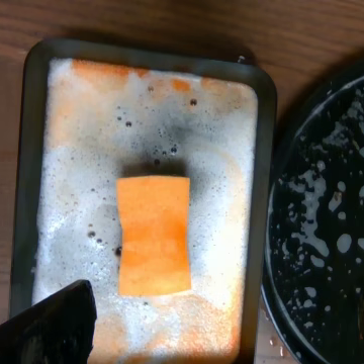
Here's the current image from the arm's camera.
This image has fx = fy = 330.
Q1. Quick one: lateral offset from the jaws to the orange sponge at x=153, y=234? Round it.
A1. 6 centimeters left

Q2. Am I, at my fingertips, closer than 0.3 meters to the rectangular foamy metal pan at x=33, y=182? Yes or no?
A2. yes

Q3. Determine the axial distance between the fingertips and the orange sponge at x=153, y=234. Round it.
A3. 14 centimeters

